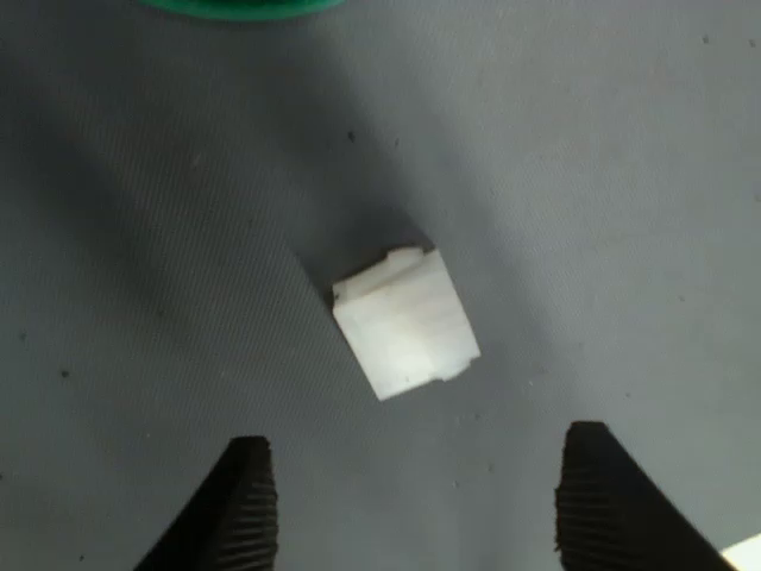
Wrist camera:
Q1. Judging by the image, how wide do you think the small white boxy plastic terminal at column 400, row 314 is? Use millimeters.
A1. approx. 25 millimeters

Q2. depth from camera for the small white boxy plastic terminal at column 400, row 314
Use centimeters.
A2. approx. 15.3 centimeters

